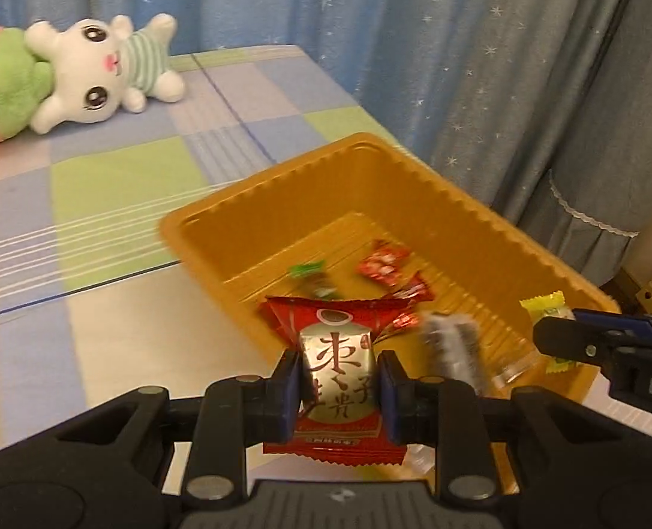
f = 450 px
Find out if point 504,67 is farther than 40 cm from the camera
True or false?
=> True.
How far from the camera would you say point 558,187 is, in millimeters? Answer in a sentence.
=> From the lens, point 558,187 is about 1212 mm away.
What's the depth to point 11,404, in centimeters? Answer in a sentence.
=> Point 11,404 lies at roughly 23.6 cm from the camera.
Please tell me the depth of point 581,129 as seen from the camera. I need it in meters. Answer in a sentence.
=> From the viewpoint of this photo, point 581,129 is 1.079 m away.
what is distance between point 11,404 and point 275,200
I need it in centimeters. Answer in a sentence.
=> Point 275,200 lies at a distance from point 11,404 of about 24.7 cm.
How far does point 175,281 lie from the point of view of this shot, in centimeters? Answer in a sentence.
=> Point 175,281 lies at roughly 32.9 cm from the camera.
